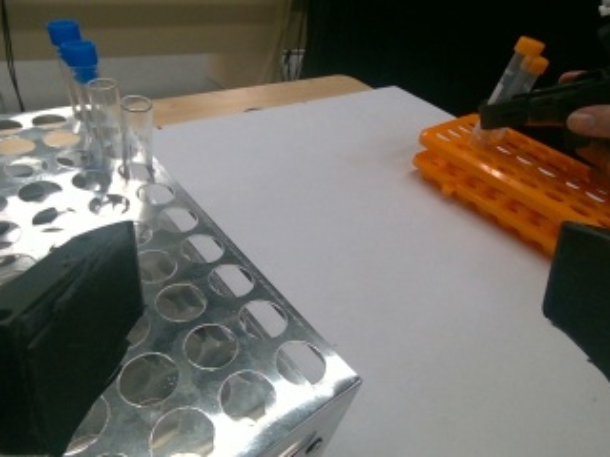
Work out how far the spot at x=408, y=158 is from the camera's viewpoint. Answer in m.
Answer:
The spot at x=408, y=158 sits about 0.47 metres away.
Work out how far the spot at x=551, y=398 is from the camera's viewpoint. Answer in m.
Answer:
The spot at x=551, y=398 sits about 0.25 metres away.
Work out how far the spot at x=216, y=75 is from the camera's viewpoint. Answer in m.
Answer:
The spot at x=216, y=75 sits about 2.20 metres away.
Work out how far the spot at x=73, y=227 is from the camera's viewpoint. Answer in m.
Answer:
The spot at x=73, y=227 sits about 0.18 metres away.
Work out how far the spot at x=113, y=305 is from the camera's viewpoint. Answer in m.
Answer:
The spot at x=113, y=305 sits about 0.08 metres away.
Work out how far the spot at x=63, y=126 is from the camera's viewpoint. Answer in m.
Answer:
The spot at x=63, y=126 sits about 0.24 metres away.
